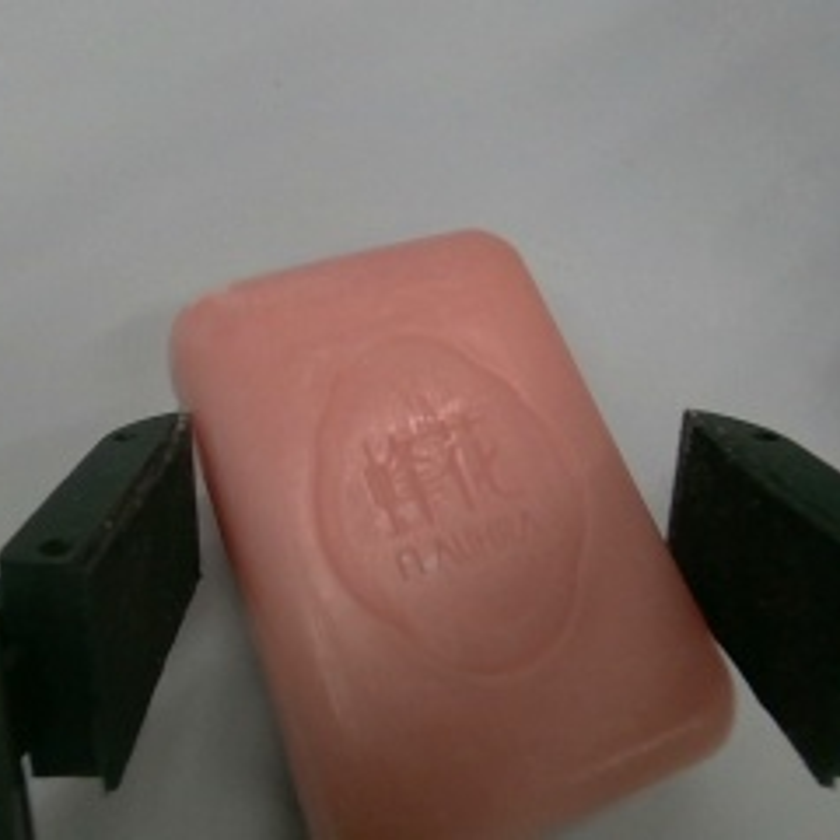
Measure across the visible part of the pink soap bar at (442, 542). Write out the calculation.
Physical span ≈ 5.0 cm
Edge pixels: (249, 600), (631, 486)
Span in the image = sqrt((631 - 249)^2 + (600 - 486)^2) = 399 px
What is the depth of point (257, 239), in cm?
13.7
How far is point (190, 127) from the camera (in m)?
0.146
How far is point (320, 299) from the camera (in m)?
0.102
